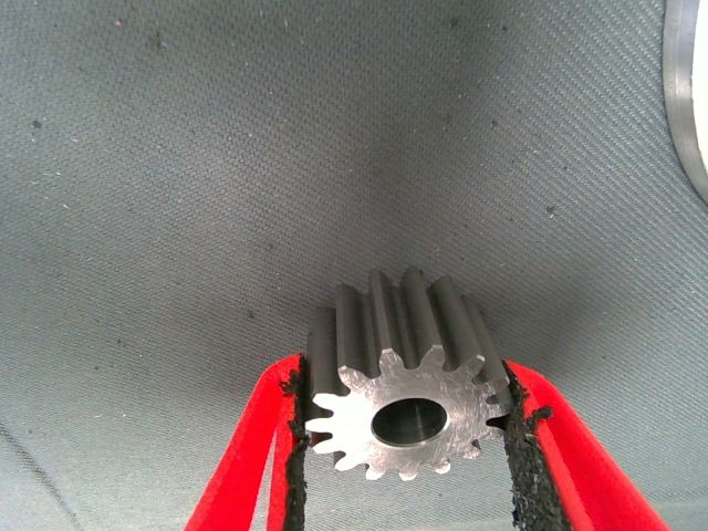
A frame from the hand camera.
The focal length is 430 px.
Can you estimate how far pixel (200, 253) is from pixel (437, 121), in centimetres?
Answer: about 5.3 centimetres
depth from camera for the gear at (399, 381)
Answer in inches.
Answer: about 3.0 inches
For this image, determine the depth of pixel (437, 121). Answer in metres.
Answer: about 0.076 metres
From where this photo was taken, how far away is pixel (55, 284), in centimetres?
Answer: about 8.9 centimetres
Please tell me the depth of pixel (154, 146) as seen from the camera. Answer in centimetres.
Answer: about 7.5 centimetres
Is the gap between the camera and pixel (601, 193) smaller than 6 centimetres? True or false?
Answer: false
